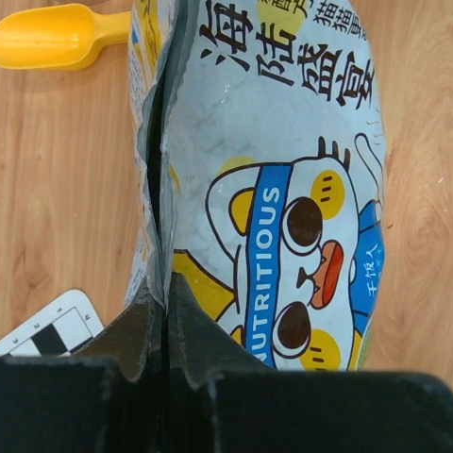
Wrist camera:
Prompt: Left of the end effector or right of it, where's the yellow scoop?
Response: Left.

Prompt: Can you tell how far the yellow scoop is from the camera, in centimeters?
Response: About 39.4 cm.

